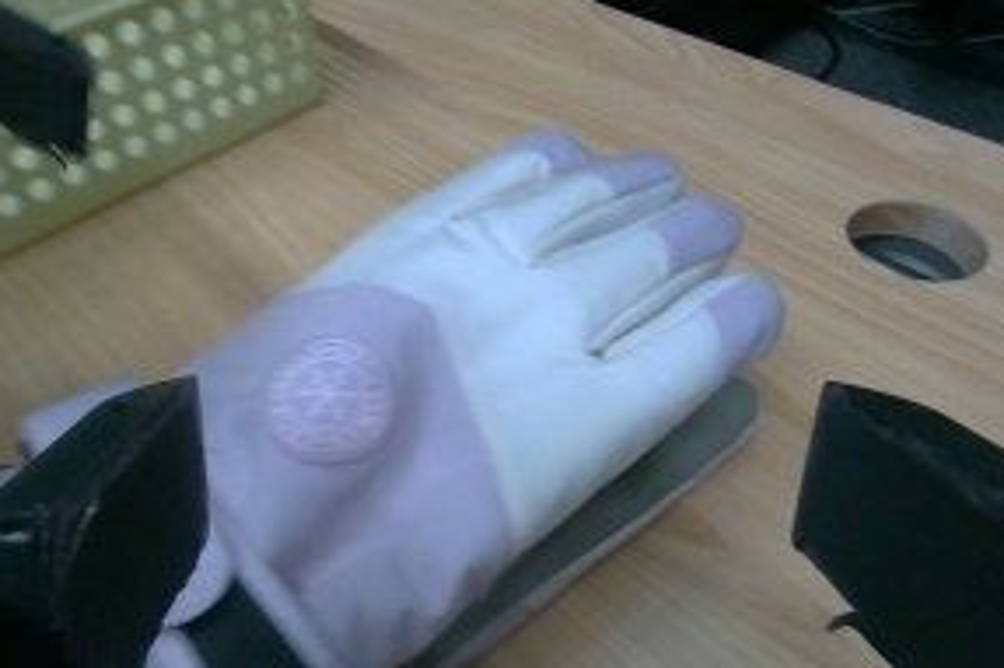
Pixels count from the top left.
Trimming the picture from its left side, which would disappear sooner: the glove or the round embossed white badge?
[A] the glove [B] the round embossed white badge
B
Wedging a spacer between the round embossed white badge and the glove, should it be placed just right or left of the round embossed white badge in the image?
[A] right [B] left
A
